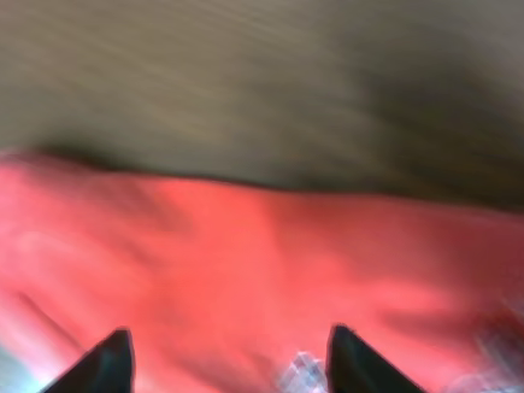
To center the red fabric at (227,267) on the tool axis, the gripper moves 0.1 cm to the left and 4.9 cm down.
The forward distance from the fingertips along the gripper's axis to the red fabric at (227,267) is 12.0 cm.
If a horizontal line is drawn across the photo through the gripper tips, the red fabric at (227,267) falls above it.
